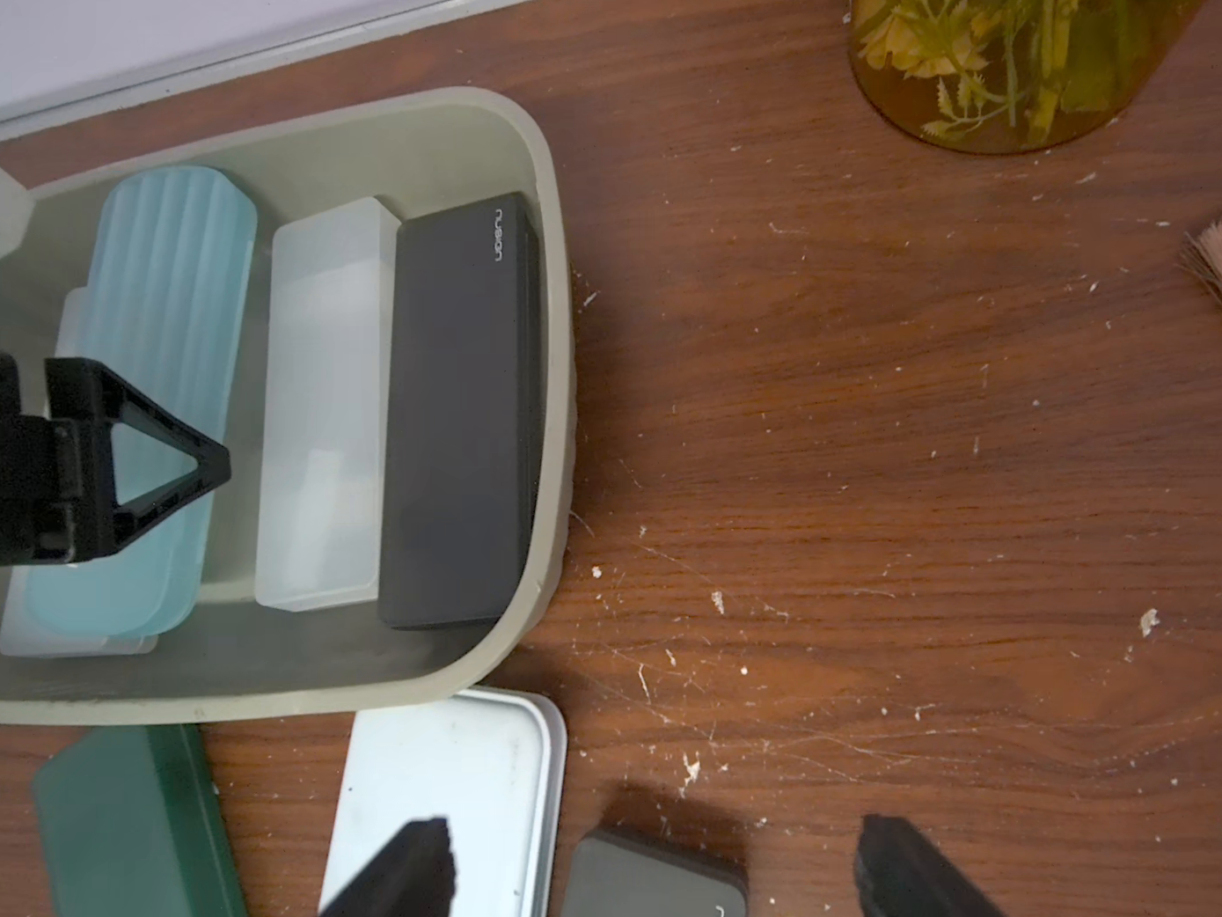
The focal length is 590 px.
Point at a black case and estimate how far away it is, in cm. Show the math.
Pixel: (462, 407)
Opposite edges: (455, 624), (477, 201)
Apparent span = √((477 - 455)² + (624 - 201)²) = 424 px
Actual span ≈ 20.0 cm
Distance from the camera = focal length × actual span / apparent span = 590 × 20.0 / 424 = 27.8 cm
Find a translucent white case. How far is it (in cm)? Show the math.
Pixel: (321, 407)
Opposite edges: (314, 608), (337, 207)
Apparent span = √((337 - 314)² + (608 - 207)²) = 402 px
Actual span ≈ 20.5 cm
Distance from the camera = focal length × actual span / apparent span = 590 × 20.5 / 402 = 30.1 cm
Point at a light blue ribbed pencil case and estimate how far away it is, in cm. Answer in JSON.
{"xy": [160, 288], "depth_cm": 29.3}
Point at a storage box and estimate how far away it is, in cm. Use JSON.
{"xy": [555, 262], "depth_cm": 24.6}
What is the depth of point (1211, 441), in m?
0.24
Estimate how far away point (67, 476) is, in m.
0.21
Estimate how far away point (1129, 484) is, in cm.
24.4
